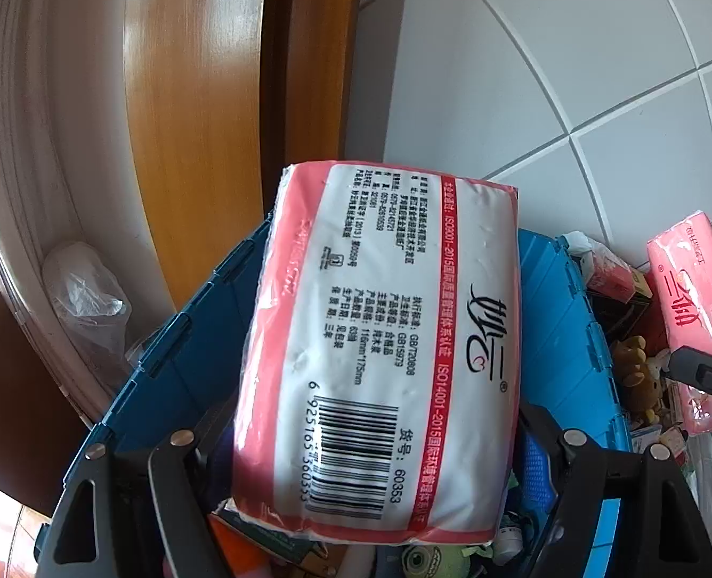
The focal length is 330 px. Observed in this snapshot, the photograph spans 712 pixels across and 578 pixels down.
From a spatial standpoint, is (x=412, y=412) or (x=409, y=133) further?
(x=409, y=133)

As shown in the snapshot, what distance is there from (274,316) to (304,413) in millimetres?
26

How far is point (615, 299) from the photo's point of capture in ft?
1.691

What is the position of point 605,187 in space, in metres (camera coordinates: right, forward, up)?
(0.515, 0.510, 0.210)

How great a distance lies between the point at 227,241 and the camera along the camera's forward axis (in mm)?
576

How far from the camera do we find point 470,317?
8.2cm

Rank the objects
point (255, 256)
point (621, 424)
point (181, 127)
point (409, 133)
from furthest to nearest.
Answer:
point (409, 133), point (181, 127), point (255, 256), point (621, 424)

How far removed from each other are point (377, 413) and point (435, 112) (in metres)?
0.573

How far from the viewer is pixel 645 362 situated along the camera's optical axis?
0.456m

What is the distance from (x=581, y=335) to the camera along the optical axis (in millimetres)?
296

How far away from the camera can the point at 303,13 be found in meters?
0.346

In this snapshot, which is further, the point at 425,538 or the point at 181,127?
the point at 181,127

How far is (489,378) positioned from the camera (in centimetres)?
7.8

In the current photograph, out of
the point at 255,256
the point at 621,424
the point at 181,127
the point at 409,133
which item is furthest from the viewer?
the point at 409,133

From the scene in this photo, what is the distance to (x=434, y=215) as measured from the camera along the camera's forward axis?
0.299 ft

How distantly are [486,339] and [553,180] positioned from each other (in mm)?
624

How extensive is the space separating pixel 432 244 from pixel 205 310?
24.6 centimetres

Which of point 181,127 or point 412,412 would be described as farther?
point 181,127

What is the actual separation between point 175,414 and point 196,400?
0.098ft

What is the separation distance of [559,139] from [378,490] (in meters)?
0.652

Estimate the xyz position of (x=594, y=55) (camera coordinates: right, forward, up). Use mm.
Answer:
(422, 354, 422)

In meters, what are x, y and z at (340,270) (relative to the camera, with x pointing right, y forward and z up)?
(-0.004, 0.087, 0.005)

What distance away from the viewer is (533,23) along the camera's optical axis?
35.4cm
